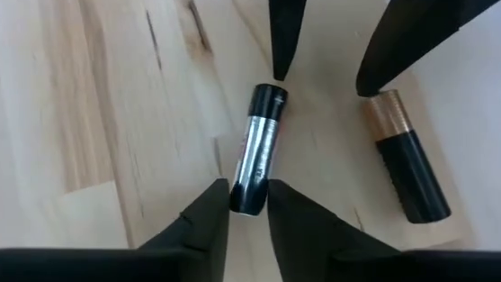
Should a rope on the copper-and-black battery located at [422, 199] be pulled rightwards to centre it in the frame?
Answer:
no
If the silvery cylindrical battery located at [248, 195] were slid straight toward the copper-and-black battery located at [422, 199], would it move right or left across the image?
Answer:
right
